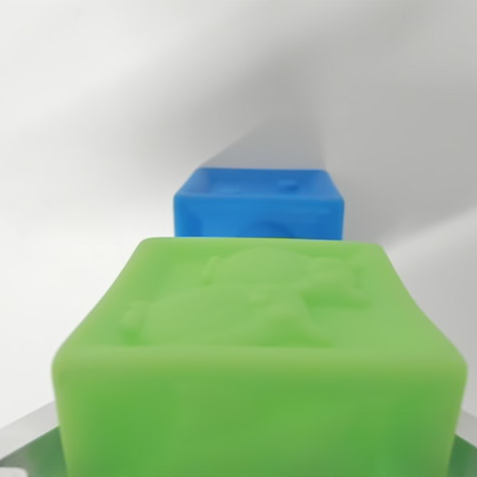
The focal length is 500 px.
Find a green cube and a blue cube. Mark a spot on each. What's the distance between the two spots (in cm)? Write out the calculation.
Green cube: at (232, 357), depth ≈ 7.0 cm
Blue cube: at (221, 203), depth ≈ 16.0 cm
Gap in the image plane ≈ 3.0 cm
Depth gap = 16.0 - 7.0 = 9.0 cm
Distance = √(gap in the image plane² + depth gap²) = √(3.0² + 9.0²) = 9.5 cm
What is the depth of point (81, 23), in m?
0.193
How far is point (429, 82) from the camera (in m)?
0.197
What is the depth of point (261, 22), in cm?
19.2
